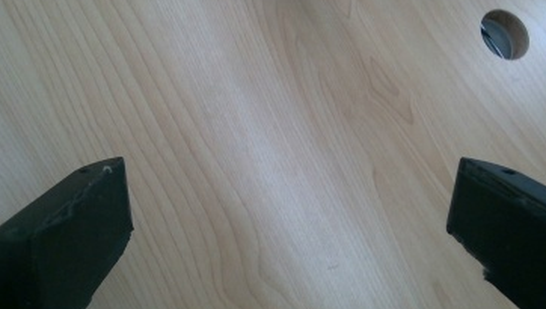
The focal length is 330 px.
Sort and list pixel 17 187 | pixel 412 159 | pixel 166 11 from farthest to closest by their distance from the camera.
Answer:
pixel 412 159
pixel 166 11
pixel 17 187

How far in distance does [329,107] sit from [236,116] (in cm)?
7.1

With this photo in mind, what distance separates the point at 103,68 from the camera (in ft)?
0.717

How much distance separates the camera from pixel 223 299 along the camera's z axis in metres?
0.210

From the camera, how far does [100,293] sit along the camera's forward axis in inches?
7.69

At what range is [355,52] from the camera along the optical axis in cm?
26.3

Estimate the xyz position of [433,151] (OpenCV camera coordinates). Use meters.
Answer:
(0.125, -0.002, 0.261)

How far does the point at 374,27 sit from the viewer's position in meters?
0.271

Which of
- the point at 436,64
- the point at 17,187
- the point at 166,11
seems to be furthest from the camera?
the point at 436,64

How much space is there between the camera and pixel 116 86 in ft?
0.716

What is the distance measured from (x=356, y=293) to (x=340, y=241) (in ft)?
0.118

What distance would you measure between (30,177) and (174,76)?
0.112m

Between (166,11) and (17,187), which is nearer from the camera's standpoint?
(17,187)

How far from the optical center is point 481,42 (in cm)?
29.2

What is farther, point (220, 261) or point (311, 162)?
point (311, 162)

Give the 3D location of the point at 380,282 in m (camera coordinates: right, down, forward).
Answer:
(0.075, 0.090, 0.234)

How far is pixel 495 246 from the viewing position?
3.08 inches

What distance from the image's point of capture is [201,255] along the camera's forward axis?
0.211 meters

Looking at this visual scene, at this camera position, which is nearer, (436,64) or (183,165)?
(183,165)

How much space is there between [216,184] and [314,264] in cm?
8.6

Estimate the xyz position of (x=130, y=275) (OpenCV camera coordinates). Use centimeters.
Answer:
(-8.9, 7.5, 20.0)

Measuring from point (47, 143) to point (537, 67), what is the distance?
15.73 inches

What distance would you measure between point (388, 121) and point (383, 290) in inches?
4.87
